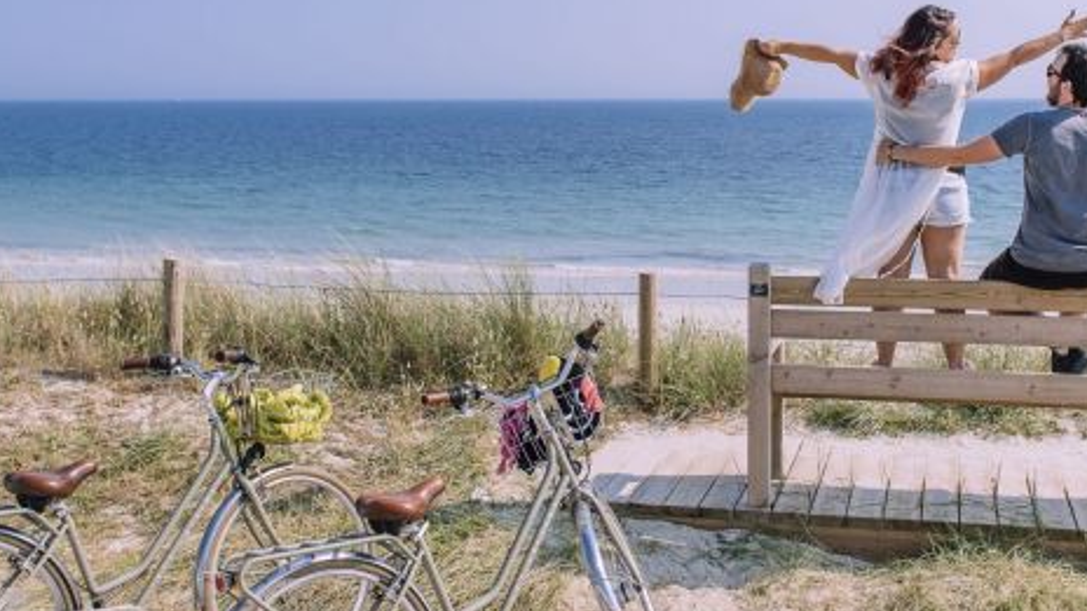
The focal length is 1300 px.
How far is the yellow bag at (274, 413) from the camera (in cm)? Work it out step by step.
Edge pixels: (219, 414), (333, 407)
Real span ≈ 35.6 cm
Span in pixels = √((333 − 219)² + (414 − 407)²) = 114 px
Distance from the camera = focal length × real span ÷ span in pixels = 1300 × 35.6 ÷ 114 = 406.0 cm
